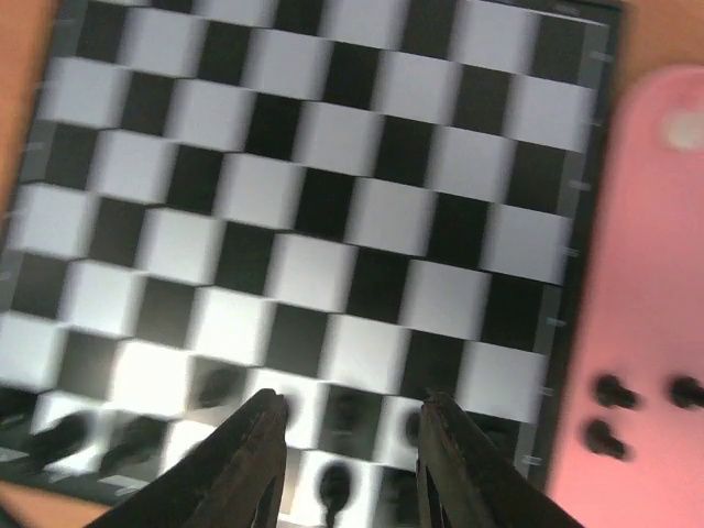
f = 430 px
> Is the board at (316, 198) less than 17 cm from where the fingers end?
Yes.
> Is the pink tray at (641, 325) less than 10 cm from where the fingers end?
No.
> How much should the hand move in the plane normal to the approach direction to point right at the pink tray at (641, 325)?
13.9 cm right / 4.6 cm down.
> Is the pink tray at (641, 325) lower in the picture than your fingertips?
No.
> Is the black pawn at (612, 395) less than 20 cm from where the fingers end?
Yes.
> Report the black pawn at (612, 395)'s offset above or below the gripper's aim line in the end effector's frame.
6.8 cm down.
